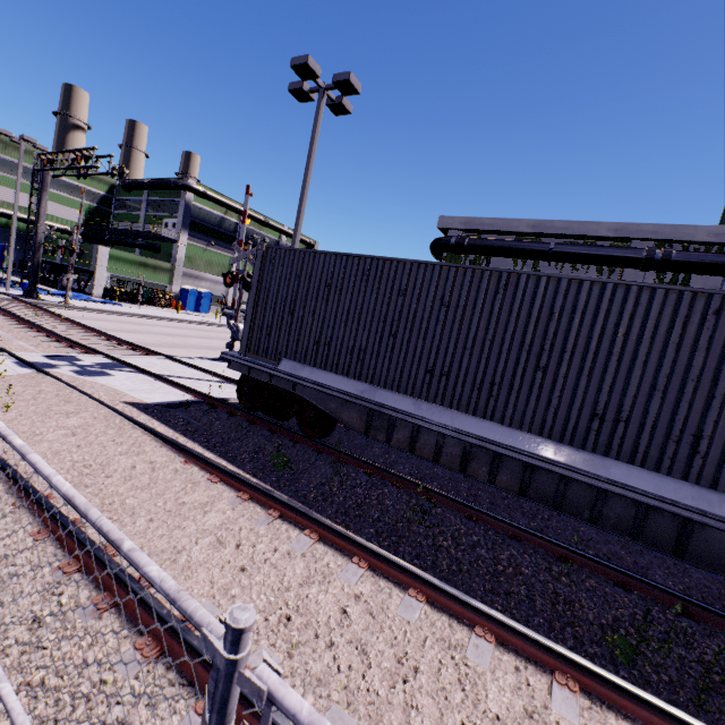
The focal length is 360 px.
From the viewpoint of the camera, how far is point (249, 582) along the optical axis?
12.1ft

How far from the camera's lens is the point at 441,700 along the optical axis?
9.53 feet

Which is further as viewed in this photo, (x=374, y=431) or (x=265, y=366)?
(x=265, y=366)

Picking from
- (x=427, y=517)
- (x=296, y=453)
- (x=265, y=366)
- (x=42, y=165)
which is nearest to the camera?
(x=427, y=517)

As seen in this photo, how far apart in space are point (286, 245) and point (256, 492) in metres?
56.8

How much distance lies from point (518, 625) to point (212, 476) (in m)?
4.39

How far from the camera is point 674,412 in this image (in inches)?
182

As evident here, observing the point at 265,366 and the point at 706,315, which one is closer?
the point at 706,315

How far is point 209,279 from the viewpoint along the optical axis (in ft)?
154

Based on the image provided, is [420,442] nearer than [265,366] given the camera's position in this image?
Yes

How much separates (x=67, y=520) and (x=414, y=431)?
471 centimetres

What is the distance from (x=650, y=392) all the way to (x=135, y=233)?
49.9m

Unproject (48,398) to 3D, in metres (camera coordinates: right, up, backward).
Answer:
(-6.27, -0.71, -7.23)

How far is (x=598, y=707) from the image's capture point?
3121 mm

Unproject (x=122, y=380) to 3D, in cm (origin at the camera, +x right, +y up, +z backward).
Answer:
(-646, -47, -978)

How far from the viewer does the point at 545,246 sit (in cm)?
1995

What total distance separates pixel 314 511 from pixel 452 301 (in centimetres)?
397

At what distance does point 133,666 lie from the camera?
8.68ft

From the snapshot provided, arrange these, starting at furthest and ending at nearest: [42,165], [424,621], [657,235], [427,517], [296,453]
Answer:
[42,165]
[657,235]
[296,453]
[427,517]
[424,621]

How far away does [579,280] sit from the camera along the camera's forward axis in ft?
17.0

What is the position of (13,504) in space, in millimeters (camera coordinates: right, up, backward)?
(-3860, -1570, -4004)

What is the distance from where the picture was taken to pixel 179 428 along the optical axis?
283 inches

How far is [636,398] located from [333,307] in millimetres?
5160
